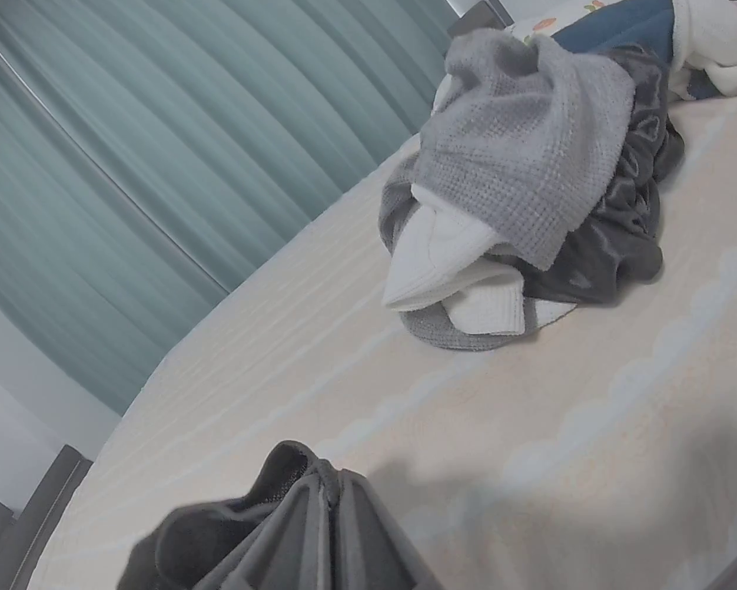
The depth of point (372, 398) is 204 mm.
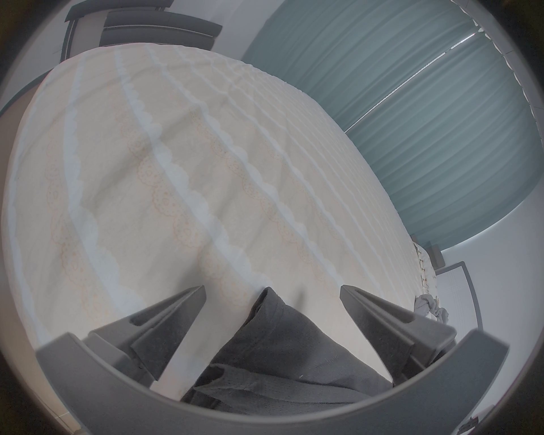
The depth of point (322, 265) is 163 mm.
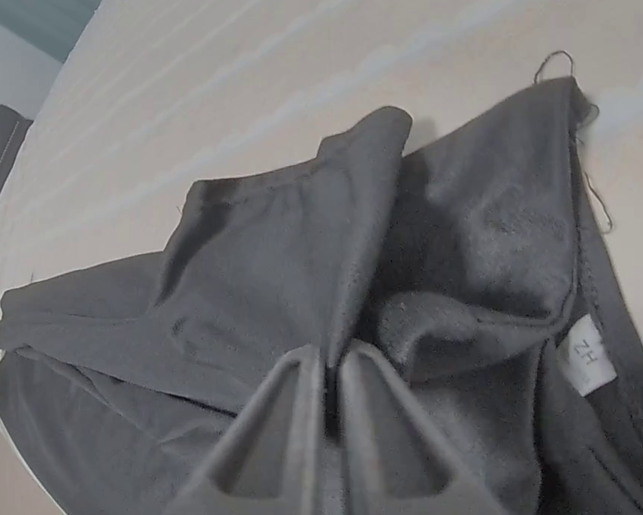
The depth of point (536, 42) is 129 mm.
